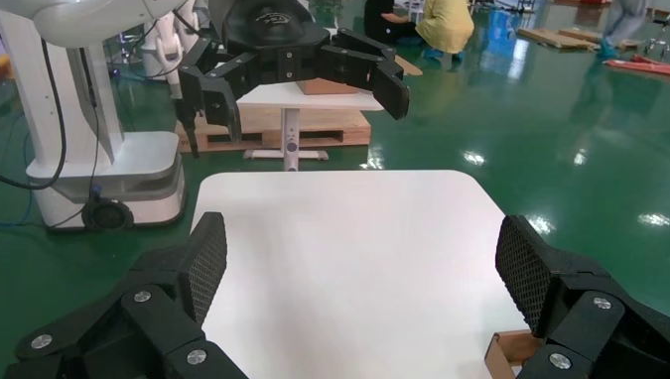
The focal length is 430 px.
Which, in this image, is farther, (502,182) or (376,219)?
(502,182)

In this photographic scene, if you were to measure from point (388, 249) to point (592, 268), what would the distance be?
0.594 m

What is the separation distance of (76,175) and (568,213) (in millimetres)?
2184

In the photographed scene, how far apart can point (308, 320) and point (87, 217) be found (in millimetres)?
1571

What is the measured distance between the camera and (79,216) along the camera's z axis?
183.4 cm

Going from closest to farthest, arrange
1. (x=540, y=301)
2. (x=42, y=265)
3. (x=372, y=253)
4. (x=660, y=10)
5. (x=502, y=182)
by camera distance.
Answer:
(x=540, y=301), (x=372, y=253), (x=42, y=265), (x=502, y=182), (x=660, y=10)

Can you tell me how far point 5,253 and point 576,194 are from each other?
2.649 metres

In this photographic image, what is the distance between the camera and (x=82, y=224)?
1843mm

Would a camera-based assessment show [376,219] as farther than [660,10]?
No

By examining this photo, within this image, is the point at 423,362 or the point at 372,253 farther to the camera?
the point at 372,253

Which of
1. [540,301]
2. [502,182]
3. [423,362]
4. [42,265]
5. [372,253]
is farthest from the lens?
[502,182]

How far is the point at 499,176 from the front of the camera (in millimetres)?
2414

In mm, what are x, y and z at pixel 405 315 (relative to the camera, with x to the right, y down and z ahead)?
(97, 173, 589)

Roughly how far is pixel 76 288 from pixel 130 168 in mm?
525

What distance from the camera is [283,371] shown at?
20.48 inches

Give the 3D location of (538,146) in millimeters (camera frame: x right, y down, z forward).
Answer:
(1282, -271, 2715)

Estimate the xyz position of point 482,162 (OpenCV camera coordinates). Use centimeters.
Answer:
(87.3, -16.0, 254.9)

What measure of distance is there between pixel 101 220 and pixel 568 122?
2917mm

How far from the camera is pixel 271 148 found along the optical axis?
8.326 feet

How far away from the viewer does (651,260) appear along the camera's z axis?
1.803m

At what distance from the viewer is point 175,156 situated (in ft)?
6.292

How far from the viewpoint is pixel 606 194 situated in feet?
7.352

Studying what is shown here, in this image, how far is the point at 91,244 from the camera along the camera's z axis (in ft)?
5.779
